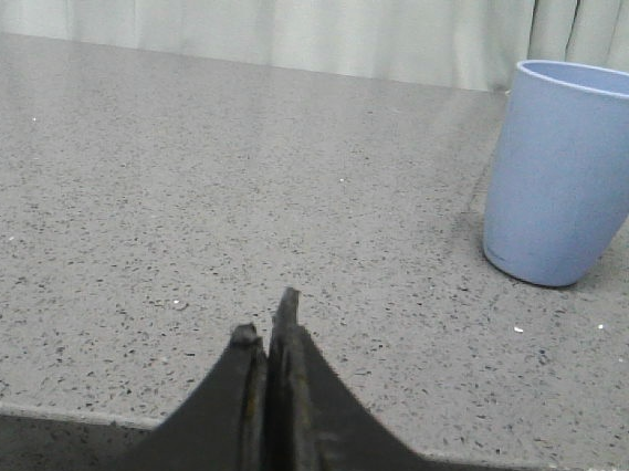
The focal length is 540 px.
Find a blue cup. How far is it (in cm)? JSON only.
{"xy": [561, 171], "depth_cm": 25.7}
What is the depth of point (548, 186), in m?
0.263
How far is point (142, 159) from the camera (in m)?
0.393
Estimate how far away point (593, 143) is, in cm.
24.4
